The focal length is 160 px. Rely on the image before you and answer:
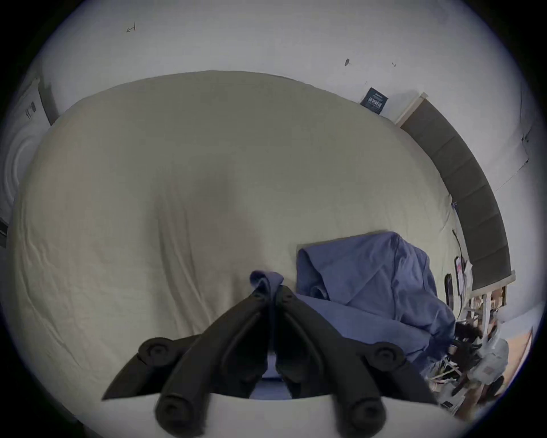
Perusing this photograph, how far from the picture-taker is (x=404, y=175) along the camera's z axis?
1.310ft

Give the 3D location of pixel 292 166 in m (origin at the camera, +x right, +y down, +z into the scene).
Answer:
(0.030, -0.088, 0.257)

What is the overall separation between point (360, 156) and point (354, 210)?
18.3 cm

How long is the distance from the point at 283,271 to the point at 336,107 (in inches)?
23.58

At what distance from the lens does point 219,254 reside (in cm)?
17.1

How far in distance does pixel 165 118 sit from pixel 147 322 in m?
0.35

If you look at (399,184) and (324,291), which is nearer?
(324,291)

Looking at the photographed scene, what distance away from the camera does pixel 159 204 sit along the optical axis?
6.74 inches

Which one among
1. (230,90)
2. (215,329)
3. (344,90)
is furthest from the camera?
(344,90)

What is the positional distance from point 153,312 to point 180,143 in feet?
0.81

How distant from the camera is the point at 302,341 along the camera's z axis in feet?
0.20

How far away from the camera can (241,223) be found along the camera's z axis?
0.19 metres

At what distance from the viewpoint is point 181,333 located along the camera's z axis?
0.404ft

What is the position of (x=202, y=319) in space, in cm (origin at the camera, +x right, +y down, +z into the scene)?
(-7.4, 10.3, 13.7)

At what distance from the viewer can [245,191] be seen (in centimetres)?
21.3

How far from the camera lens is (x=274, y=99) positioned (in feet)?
1.19

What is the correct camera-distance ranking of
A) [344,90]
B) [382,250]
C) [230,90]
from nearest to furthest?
[382,250] < [230,90] < [344,90]

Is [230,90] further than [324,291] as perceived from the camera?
Yes

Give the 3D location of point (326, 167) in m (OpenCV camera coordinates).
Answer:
(0.099, -0.099, 0.283)

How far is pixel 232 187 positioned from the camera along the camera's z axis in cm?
21.0

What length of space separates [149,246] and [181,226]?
0.05m

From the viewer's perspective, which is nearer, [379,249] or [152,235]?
[152,235]

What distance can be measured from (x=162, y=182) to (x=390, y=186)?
1.557 ft
